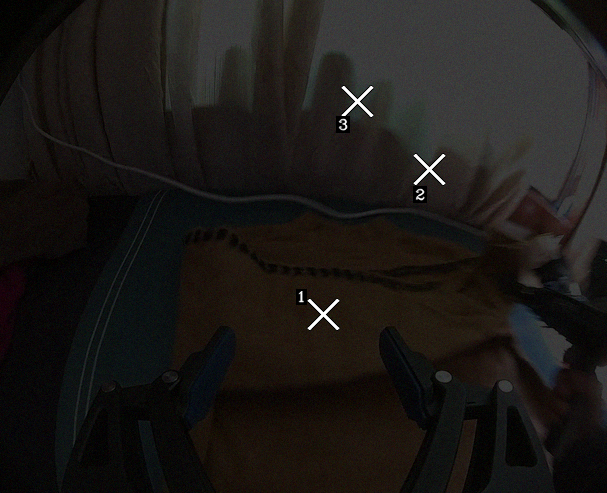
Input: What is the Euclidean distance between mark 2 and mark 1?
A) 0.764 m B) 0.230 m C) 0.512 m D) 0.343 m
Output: D)
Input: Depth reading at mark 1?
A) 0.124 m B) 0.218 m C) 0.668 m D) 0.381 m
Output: B)
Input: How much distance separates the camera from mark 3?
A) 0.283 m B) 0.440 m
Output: A)
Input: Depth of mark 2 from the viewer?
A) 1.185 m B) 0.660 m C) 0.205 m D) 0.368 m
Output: D)
